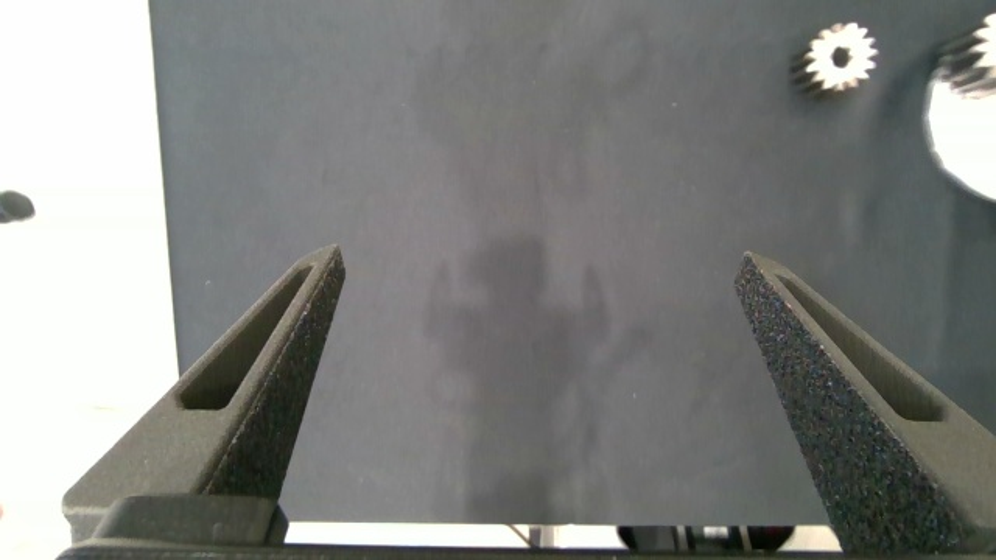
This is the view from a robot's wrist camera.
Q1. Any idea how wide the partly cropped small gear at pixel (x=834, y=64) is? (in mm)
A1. 43mm

